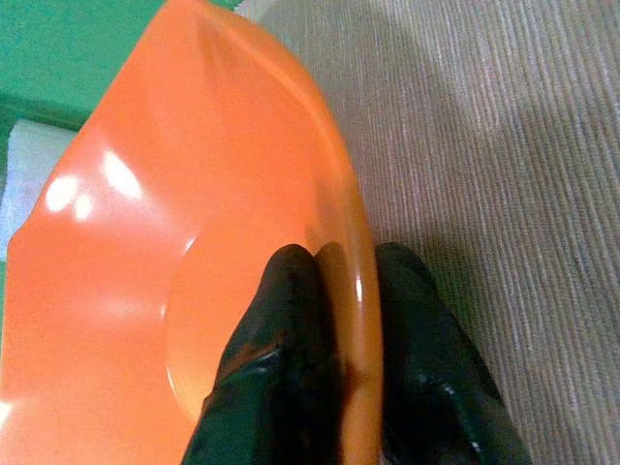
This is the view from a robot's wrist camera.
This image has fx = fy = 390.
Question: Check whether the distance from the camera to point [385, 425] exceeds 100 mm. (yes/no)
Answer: no

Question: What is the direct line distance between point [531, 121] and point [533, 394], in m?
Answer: 0.059 m

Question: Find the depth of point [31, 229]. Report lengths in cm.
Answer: 19.6 cm

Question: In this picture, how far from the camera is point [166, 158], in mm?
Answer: 164 mm

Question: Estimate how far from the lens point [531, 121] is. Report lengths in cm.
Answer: 8.9 cm

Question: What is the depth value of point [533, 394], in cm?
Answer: 7.9 cm

